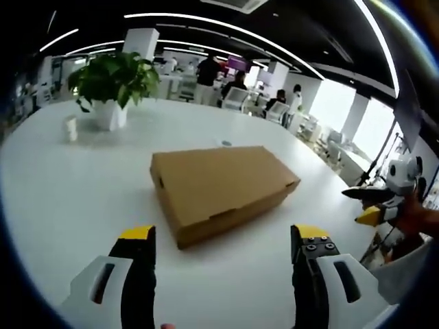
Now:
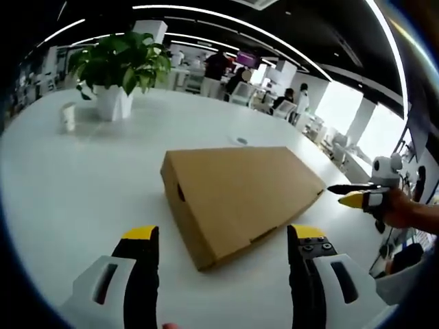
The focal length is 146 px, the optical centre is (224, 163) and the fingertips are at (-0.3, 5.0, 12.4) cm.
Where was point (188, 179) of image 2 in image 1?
[172, 177]
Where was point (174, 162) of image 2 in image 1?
[159, 163]
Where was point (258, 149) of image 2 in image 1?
[236, 148]
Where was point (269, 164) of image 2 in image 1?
[245, 161]
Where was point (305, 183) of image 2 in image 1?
[276, 176]
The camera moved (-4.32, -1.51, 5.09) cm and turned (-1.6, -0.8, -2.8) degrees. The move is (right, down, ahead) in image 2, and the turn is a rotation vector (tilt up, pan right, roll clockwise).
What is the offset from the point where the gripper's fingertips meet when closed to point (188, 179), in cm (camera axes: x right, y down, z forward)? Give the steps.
In image 1: (172, 177)
Lens distortion: too large to triangulate
Estimated depth ≈ 16.8 cm
Right of the camera = (x − centre x) × depth / focal length = (188 − 224) × 16.8 / 146 = -4.1 cm
Down from the camera = (y − centre y) × depth / focal length = (179 − 163) × 16.8 / 146 = 1.8 cm
From the fingertips = (right, down, depth) − fingertips = (-4.1, 1.8, 16.8) − (-0.3, 5.0, 12.4) = (-3.8, -3.2, 4.4) cm
Would the fingertips close on that exact spot? no
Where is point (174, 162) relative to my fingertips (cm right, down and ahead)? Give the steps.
In image 1: (159, 163)
Lens distortion: too large to triangulate
Estimated depth ≈ 18.2 cm
Right of the camera ≈ -6.5 cm
Down from the camera ≈ -0.2 cm
From the fingertips = (right, down, depth) − fingertips = (-6.5, -0.2, 18.2) − (-0.3, 5.0, 12.4) = (-6.2, -5.2, 5.8) cm
Would the fingertips close on that exact spot? no
